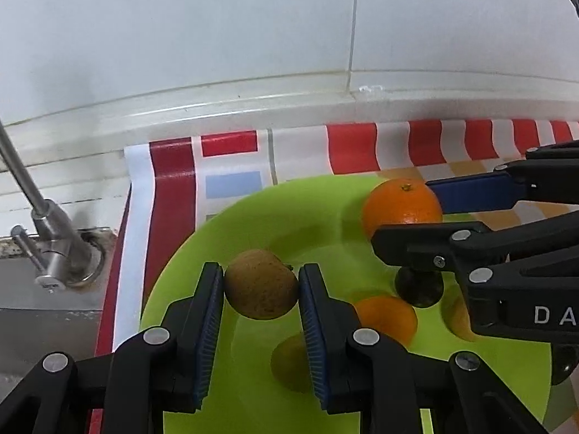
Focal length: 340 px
Left/right direction to push the small yellow-brown fruit seen at (259, 286) to the large orange seen at (401, 201): right.
For the large orange seen at (401, 201) to get to the striped cloth seen at (237, 166), it must be dragged across the image to the left.
Relative to the small yellow-brown fruit seen at (259, 286), the striped cloth seen at (237, 166) in camera depth is farther.
Against the striped cloth seen at (237, 166), in depth from the camera, the large orange seen at (401, 201) is closer.
